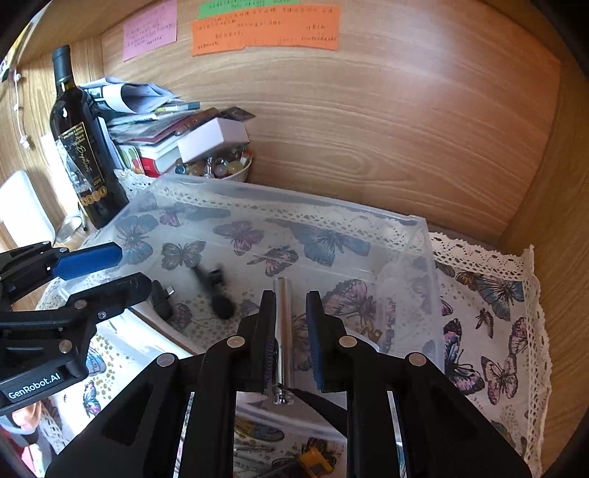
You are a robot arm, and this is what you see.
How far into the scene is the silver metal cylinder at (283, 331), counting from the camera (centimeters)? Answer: About 16 centimetres.
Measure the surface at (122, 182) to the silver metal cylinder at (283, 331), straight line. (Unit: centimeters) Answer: Looks like 31 centimetres.
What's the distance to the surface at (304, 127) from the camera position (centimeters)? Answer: 27 centimetres, roughly.
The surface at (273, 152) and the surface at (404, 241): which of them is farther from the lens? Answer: The surface at (273, 152) is the more distant one.
